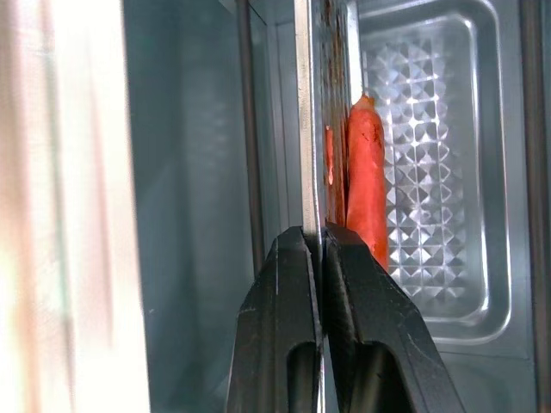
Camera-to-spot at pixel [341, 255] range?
7.4 centimetres.
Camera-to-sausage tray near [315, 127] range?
8.4 centimetres.
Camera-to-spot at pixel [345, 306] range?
6.5 centimetres.
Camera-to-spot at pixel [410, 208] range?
28.0 centimetres.
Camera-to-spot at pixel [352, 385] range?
6.1 centimetres.
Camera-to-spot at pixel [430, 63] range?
26.9 centimetres.
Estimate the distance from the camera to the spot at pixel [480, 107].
24.6 centimetres.
